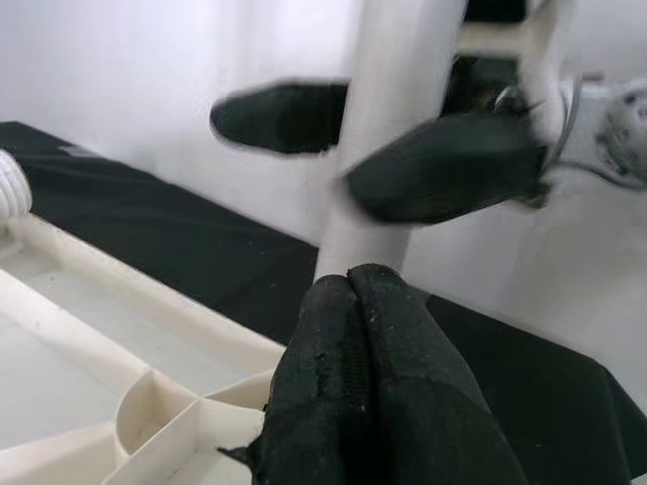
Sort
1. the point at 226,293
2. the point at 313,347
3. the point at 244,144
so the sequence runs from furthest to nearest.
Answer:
the point at 226,293, the point at 244,144, the point at 313,347

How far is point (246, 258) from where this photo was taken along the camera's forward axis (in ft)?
1.374

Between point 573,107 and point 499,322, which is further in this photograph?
point 499,322

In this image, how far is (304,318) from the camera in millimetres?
78

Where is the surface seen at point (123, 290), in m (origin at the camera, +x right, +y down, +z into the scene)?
(-0.143, 0.032, 0.292)

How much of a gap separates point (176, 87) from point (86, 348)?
0.376 m

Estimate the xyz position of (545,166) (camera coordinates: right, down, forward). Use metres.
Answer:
(0.074, -0.027, 0.134)

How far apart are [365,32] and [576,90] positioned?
0.346 ft

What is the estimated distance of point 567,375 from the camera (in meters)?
0.367

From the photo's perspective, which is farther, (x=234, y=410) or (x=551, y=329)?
(x=551, y=329)

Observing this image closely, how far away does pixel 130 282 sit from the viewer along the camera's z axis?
283 mm

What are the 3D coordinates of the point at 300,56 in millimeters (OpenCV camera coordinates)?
(-23, -196, 417)

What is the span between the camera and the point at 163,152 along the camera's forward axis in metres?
0.549

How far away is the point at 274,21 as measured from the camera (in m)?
0.417

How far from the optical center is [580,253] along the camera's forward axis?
368 millimetres

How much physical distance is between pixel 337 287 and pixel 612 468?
338 millimetres

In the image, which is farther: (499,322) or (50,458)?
(499,322)

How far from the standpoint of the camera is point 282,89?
16.1 cm

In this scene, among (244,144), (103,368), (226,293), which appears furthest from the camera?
(226,293)

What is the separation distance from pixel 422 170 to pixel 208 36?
0.438 metres

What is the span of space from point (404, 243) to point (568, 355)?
0.325m

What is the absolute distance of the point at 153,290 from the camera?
0.272 metres
